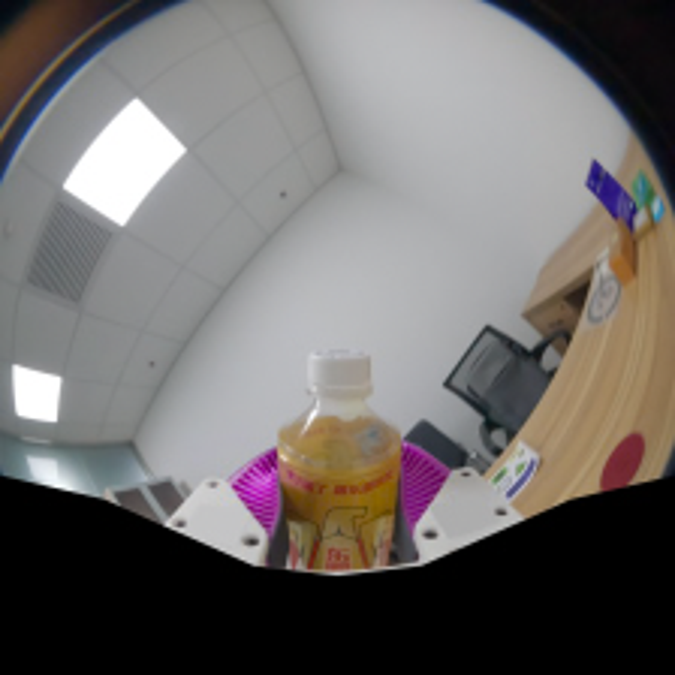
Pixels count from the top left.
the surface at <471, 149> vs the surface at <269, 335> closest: the surface at <471, 149>
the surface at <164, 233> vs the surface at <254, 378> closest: the surface at <164, 233>
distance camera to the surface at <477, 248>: 170 cm
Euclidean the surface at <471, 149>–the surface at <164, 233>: 186 cm
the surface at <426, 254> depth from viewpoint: 178 cm
